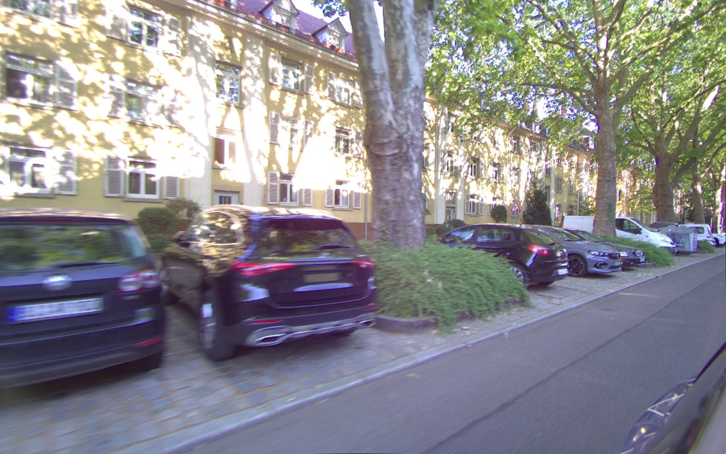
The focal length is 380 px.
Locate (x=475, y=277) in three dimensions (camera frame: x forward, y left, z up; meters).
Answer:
(6.13, -1.92, -0.85)

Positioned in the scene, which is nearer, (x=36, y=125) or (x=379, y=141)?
(x=379, y=141)

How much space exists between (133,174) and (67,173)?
2209 mm

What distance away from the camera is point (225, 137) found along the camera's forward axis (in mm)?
17224

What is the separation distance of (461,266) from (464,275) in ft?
0.86

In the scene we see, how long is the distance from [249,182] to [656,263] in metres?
16.9

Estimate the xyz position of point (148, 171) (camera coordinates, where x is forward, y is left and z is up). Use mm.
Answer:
(15346, 8562, 2009)

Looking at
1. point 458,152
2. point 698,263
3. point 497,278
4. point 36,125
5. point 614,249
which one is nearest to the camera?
point 497,278

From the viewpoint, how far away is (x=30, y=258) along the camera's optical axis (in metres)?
3.12

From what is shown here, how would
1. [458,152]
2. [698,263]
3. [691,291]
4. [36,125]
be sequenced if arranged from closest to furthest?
1. [691,291]
2. [36,125]
3. [698,263]
4. [458,152]

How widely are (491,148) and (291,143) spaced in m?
19.4

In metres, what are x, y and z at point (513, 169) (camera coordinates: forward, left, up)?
(34.57, -14.32, 4.69)

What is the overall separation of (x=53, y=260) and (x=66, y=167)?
13.3 m

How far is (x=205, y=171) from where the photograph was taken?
16.5 meters

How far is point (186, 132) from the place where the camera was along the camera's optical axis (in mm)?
16078

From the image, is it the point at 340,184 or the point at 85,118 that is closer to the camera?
the point at 85,118

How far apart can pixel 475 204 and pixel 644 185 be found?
40.0 metres

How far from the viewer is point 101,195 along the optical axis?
14.1m

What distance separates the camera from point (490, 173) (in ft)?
105

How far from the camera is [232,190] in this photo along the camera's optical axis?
17.5 meters

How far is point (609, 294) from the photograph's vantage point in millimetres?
8520

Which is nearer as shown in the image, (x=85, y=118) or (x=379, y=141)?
(x=379, y=141)

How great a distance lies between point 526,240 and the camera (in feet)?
27.6
